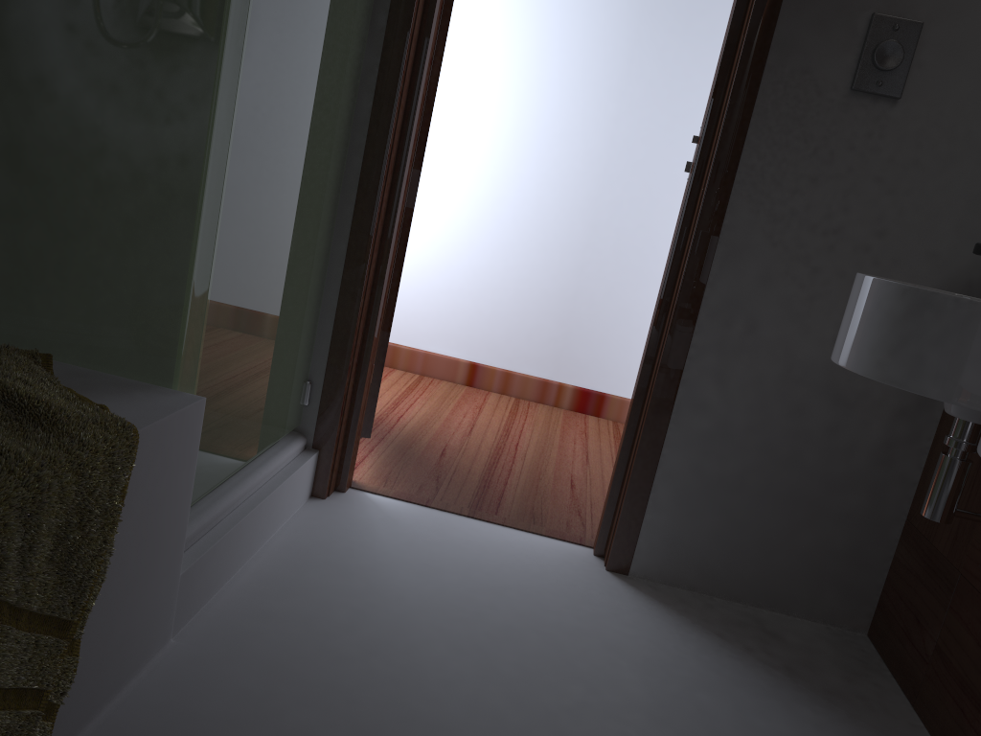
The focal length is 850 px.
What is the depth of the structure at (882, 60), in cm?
186.0
